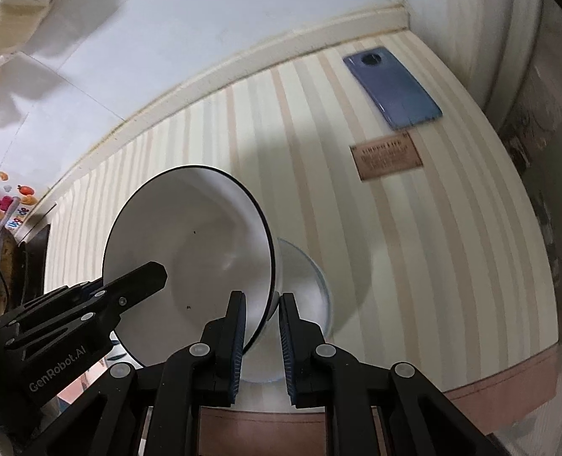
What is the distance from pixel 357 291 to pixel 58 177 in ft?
2.276

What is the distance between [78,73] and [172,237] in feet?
1.234

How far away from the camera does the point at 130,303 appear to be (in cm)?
11.1

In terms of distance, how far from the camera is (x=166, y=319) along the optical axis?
0.141 m

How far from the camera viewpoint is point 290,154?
29.3cm

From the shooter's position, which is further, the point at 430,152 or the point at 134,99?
the point at 134,99

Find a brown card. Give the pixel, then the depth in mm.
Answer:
(387, 155), 252 mm

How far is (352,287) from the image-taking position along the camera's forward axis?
9.02 inches

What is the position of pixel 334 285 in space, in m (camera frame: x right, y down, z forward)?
(0.051, 0.054, 0.235)

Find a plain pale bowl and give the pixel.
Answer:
(305,280)

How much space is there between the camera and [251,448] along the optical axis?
204 millimetres

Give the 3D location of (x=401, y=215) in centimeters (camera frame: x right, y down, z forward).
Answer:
(11.6, -1.2, 23.1)

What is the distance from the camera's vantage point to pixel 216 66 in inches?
13.40

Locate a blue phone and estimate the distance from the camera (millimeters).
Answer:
(393, 89), 264 millimeters

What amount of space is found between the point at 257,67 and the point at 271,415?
1.511ft

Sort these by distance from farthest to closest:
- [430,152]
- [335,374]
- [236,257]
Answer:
[430,152]
[236,257]
[335,374]

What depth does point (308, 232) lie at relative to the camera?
259 millimetres

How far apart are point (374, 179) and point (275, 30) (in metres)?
0.266

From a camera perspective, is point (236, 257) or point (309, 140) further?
point (309, 140)

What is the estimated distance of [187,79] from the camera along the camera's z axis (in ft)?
1.157
